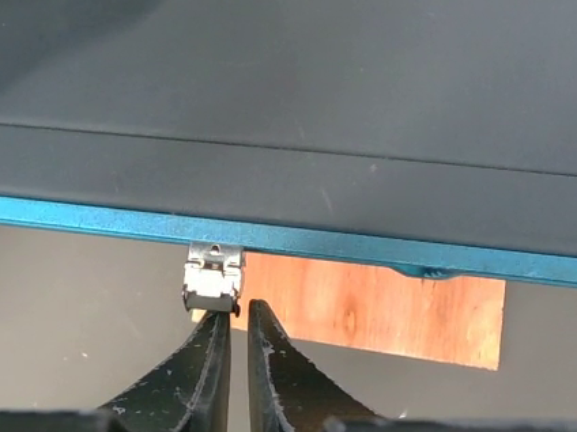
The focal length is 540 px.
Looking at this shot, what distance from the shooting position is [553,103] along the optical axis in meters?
0.11

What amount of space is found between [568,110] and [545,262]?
0.099 ft

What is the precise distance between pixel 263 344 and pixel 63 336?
1.090 ft

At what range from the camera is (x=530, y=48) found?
11.0 cm

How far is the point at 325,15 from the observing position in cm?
11.2

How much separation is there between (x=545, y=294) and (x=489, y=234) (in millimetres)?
337

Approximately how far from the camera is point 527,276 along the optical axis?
0.10 meters

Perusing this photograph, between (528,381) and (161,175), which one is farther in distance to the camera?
(528,381)

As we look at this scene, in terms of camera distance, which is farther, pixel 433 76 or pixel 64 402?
pixel 64 402

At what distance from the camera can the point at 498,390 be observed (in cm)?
38.7

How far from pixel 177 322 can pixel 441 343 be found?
19.3cm

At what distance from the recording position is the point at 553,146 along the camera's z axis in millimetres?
107

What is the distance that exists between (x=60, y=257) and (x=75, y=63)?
0.33 m

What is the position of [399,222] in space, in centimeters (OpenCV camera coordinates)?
(2.1, 0.1, 10.5)

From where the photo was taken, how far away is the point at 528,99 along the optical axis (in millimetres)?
108

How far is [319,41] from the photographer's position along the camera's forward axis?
11.1cm

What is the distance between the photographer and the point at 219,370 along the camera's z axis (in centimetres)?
9.6

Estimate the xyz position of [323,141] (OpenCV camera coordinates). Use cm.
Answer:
(0.7, -1.5, 10.8)

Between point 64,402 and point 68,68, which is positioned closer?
point 68,68

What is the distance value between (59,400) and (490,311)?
32.4cm

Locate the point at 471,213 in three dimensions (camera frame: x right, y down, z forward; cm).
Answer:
(3.5, 0.0, 10.5)
